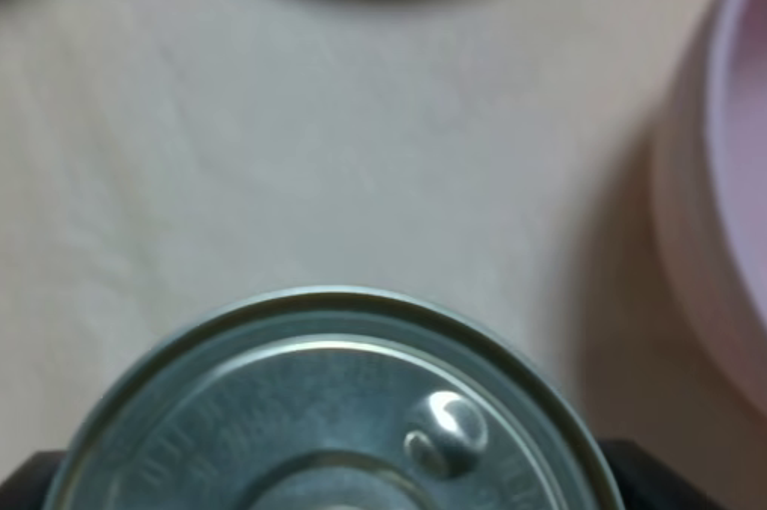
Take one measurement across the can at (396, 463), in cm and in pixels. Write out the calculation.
Real span ≈ 5.8 cm
Edge pixels: (64, 463), (604, 463)
Span in pixels = 604 − 64 = 540 px
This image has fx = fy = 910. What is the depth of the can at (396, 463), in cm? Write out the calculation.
Depth = focal length × real span / span in pixels = 910 × 5.8 / 540 = 9.8 cm
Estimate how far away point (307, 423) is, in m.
0.095
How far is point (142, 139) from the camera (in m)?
0.221
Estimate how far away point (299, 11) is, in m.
0.231
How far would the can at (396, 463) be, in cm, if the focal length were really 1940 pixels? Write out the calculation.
Depth = focal length × real span / span in pixels = 1940 × 5.8 / 540 = 20.8 cm
